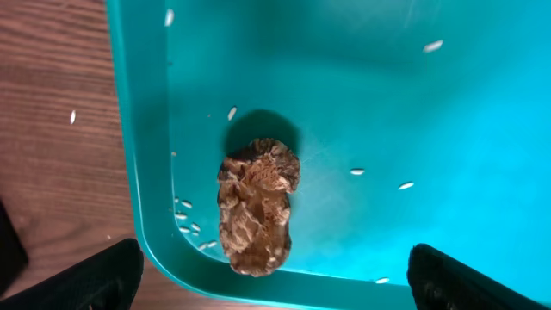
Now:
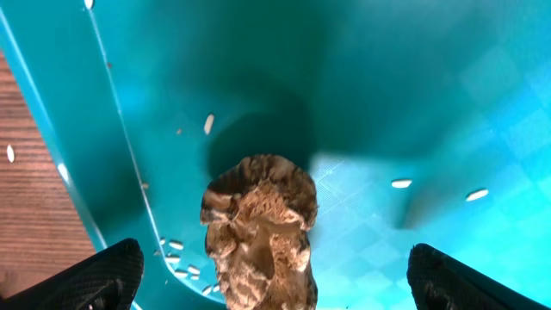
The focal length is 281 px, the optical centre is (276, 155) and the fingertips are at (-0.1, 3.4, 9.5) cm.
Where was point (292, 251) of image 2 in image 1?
[278, 209]
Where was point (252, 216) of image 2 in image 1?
[253, 181]
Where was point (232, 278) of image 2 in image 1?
[234, 223]
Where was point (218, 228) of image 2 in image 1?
[228, 187]
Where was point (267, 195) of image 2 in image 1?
[266, 167]
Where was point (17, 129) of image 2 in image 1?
[84, 99]
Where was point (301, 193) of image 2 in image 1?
[290, 165]
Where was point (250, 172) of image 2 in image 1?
[259, 147]
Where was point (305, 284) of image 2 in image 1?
[283, 235]
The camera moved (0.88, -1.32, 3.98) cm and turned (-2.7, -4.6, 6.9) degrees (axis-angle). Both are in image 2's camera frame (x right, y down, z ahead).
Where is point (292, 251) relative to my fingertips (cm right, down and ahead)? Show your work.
Same point in image 1: (278, 209)
Lens distortion: small
Corrected for the turn = (278, 209) rotated by (2.7, 4.6, -6.9) degrees = (306, 194)
Shift in y = 194 − 251 = -57 px
Pixels from centre = 194 − 155 = 39 px
Depth = (focal length × move down − pixels from centre × move ahead) / shift = (281 × (-1.32) − 39 × 3.98) / (-57) = (-370.92 − 155.22) / (-57) = -526.14 / (-57) = 9.2 cm
Right of the camera = (x − centre x) × depth / focal length = (292 − 276) × 9.2 / 281 = 0.5 cm
Down from the camera = (y − centre y) × depth / focal length = (251 − 155) × 9.2 / 281 = 3.1 cm
Offset = (right, down, depth) − fingertips = (0.5, 3.1, 9.2) − (-0.1, 3.4, 9.5) = (0.6, -0.3, -0.3) cm
Between the fingers? yes
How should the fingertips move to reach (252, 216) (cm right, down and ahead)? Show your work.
Same point in image 1: (253, 181)
Lens distortion: small
Corrected for the turn = (253, 181) rotated by (2.7, 4.6, -6.9) degrees = (278, 169)
Shift in y = 169 − 216 = -47 px
Pixels from centre = 169 − 155 = 14 px
Depth = (focal length × move down − pixels from centre × move ahead) / shift = (281 × (-1.32) − 14 × 3.98) / (-47) = (-370.92 − 55.72) / (-47) = -426.64 / (-47) = 9.1 cm
Right of the camera = (x − centre x) × depth / focal length = (252 − 276) × 9.1 / 281 = -0.8 cm
Down from the camera = (y − centre y) × depth / focal length = (216 − 155) × 9.1 / 281 = 2.0 cm
Offset = (right, down, depth) − fingertips = (-0.8, 2.0, 9.1) − (-0.1, 3.4, 9.5) = (-0.7, -1.4, -0.4) cm
Between the fingers? maybe
